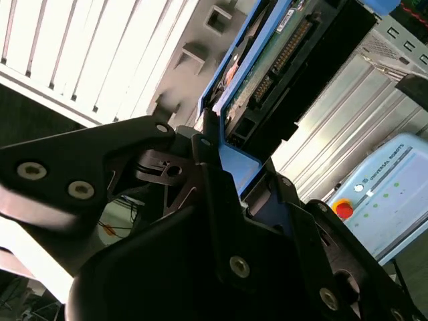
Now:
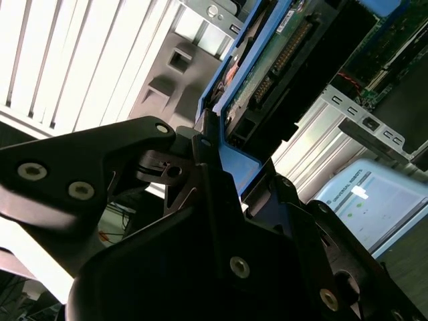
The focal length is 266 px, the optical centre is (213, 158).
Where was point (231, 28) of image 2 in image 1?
out of view
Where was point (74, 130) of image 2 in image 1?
[96, 103]
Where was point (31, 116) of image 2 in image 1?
[51, 87]
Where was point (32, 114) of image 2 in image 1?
[53, 86]
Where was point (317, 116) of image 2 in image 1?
[356, 86]
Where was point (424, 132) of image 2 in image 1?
out of view
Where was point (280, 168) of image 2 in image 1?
[313, 145]
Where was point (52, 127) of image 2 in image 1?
[73, 99]
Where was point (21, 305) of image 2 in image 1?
[25, 301]
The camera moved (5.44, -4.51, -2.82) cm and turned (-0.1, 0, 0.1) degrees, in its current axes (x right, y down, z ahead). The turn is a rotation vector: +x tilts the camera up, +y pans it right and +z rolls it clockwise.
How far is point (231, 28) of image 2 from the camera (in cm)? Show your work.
In image 1: out of view, so can't triangulate
Estimated depth ~ 24.4 cm
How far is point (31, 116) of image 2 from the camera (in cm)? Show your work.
In image 1: (51, 87)
Lens distortion: small
Corrected for the turn = (51, 87) rotated by (0.1, 0, -0.1) degrees = (51, 87)
Disparity in y = 87 - 116 = -29 px
Pixels from centre = 87 - 158 = -71 px
Depth = (focal length * move down - pixels from centre * move ahead) / disparity = (266 * (-4.51) - (-71) * (-2.82)) / (-29) = (-1199.66 - 200.22) / (-29) = -1399.88 / (-29) = 48.3 cm
